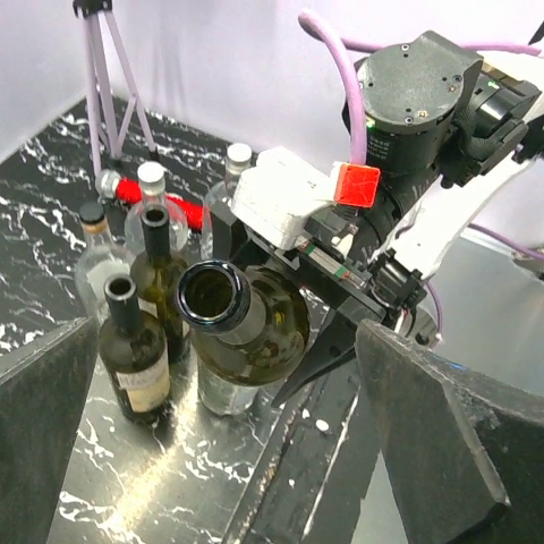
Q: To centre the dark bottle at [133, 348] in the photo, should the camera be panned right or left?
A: left
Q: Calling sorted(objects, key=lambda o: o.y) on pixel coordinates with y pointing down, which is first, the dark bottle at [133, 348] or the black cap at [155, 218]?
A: the black cap
